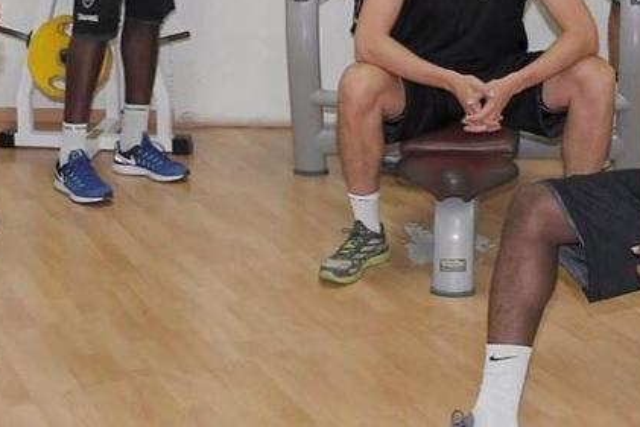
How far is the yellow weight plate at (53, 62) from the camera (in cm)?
440.6
